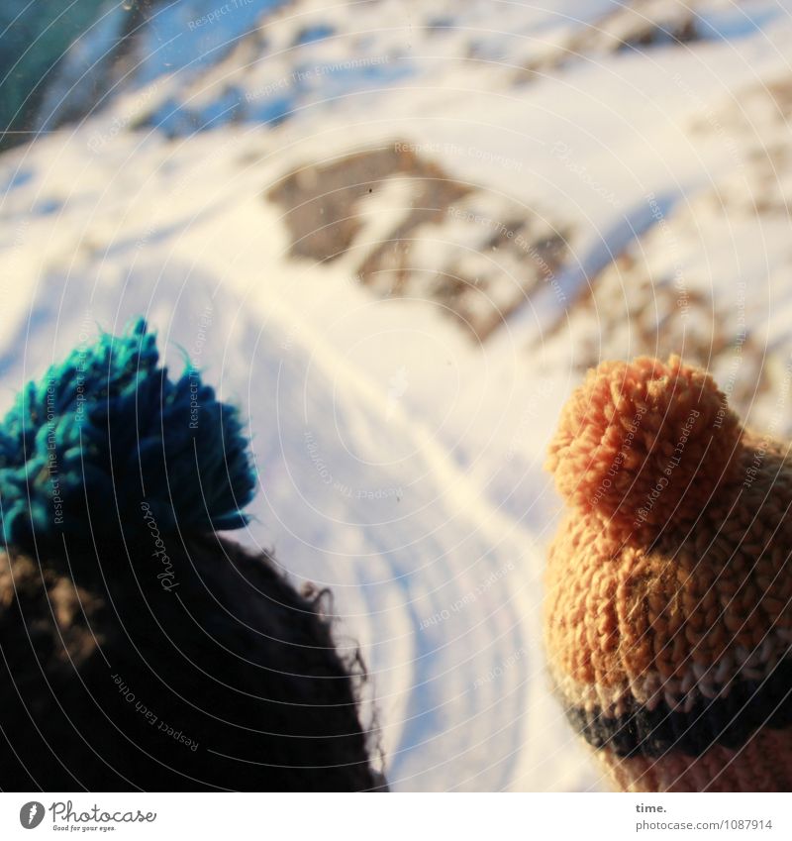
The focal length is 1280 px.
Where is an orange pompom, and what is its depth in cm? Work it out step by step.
Position in the image: (643, 441)
Endpoints: (548, 469), (733, 413)
Size in the image = √((733 − 548)² + (469 − 413)²) = 193 px
Real size ≈ 8.0 cm
Distance = focal length × real size / size in the image = 1280 × 8.0 / 193 = 53.1 cm
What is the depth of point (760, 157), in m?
0.58
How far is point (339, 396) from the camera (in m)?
0.60
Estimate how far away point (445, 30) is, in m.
0.59
